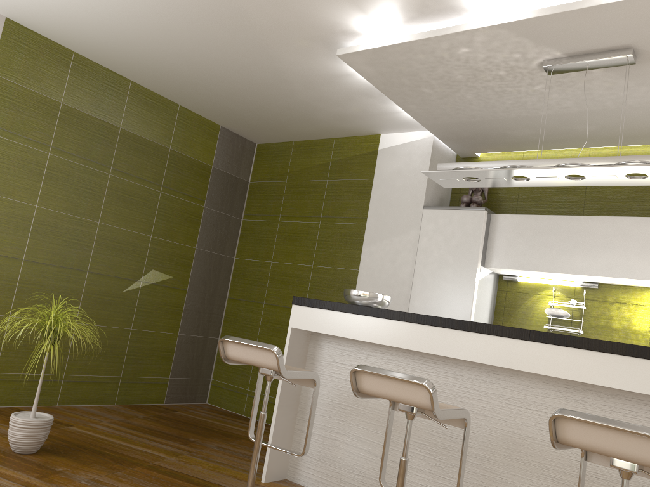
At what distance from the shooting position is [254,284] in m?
5.64

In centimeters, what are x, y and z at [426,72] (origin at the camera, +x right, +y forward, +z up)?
(65, 358, 109)

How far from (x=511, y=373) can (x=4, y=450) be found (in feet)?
9.23

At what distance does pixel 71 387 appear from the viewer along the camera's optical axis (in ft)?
14.9

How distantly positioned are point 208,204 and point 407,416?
11.9 feet

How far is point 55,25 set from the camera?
13.2ft

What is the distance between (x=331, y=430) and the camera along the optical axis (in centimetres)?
342

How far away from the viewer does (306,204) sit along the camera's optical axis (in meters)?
5.45

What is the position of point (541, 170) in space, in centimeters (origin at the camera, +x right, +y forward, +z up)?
(115, 298, 39)

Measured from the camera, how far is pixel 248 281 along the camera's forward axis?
18.7ft

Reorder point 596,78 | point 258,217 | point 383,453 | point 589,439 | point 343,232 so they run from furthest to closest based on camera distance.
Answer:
point 258,217 → point 343,232 → point 596,78 → point 383,453 → point 589,439

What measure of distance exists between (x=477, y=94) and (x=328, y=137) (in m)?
1.94

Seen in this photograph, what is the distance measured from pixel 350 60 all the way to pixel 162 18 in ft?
4.10

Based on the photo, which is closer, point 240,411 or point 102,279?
point 102,279

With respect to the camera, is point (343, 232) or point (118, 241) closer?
point (118, 241)

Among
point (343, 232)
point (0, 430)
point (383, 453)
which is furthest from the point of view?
point (343, 232)

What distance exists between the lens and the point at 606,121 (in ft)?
12.6

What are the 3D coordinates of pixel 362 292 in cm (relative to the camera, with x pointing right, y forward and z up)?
(23, 348, -30)

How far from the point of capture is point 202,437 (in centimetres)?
423

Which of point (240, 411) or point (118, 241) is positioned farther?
point (240, 411)

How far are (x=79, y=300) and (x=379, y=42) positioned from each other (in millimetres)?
3090

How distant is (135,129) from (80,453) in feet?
8.93

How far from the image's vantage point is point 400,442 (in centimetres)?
314
